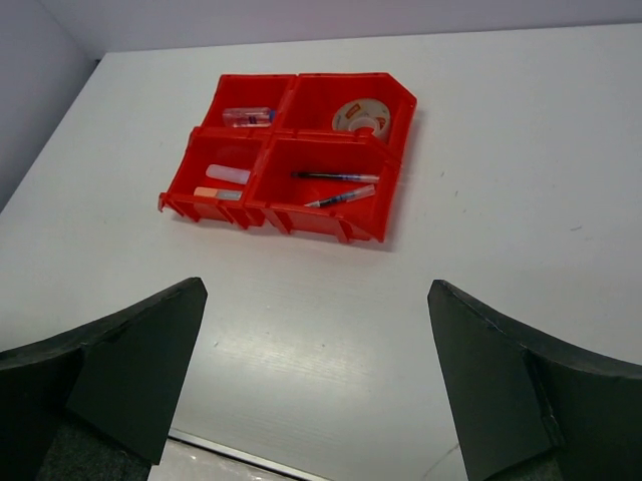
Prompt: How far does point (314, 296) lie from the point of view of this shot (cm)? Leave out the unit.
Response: 51.6

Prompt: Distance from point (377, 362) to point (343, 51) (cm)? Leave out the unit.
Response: 55.3

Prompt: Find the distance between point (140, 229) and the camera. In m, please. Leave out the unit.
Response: 0.641

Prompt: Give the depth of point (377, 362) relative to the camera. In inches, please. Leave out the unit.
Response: 18.1

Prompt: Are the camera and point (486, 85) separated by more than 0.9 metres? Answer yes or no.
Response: No.

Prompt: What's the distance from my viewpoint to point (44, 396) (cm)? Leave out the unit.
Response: 6.8

